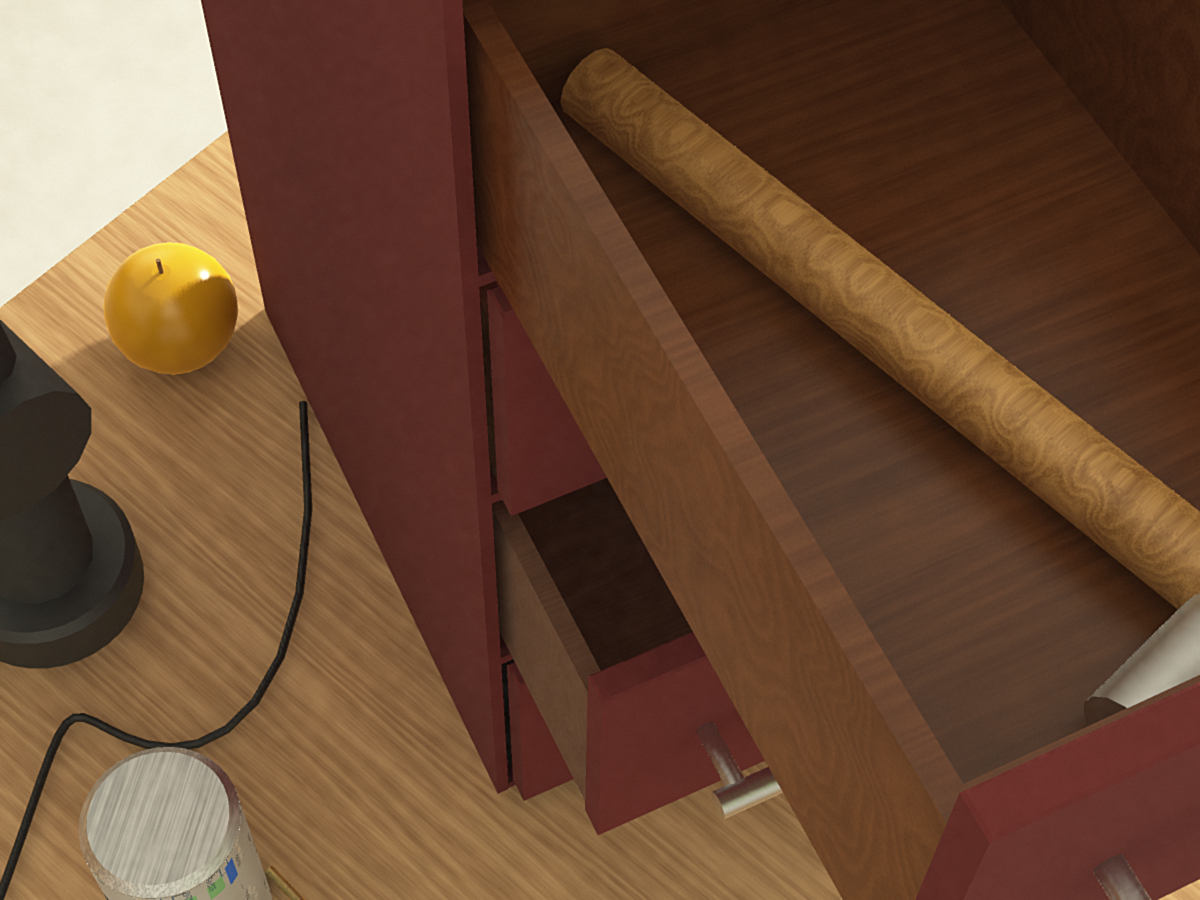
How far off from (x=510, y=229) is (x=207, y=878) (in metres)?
0.36

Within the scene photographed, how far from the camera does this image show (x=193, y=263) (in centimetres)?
108.2

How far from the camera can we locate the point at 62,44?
2.44 m

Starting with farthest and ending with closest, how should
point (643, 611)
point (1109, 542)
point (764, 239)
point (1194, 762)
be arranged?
1. point (643, 611)
2. point (764, 239)
3. point (1109, 542)
4. point (1194, 762)

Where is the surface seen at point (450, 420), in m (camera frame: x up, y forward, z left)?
(0.011, 0.752, 0.054)

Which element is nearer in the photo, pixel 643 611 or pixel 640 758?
pixel 640 758

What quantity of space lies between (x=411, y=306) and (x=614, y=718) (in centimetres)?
16.3

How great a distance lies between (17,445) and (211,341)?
0.21 m

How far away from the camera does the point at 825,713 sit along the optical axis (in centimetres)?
50.0

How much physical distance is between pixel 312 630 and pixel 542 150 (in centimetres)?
53.5

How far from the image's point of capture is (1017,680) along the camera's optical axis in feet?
1.89

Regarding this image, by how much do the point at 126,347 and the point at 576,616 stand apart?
33.1 centimetres

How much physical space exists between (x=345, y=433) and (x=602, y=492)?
0.544 ft

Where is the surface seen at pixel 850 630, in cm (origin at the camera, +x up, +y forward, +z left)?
(-4.1, 47.3, -5.7)

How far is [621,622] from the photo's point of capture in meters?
0.88

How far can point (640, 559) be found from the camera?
35.45 inches

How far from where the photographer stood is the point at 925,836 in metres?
0.47

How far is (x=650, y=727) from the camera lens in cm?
76.8

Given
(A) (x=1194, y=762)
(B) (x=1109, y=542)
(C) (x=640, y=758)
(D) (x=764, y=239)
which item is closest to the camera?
(A) (x=1194, y=762)

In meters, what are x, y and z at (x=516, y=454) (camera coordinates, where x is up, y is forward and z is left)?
(-0.002, 0.724, 0.029)

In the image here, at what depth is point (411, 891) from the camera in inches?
38.14

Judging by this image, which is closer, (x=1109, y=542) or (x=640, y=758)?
(x=1109, y=542)
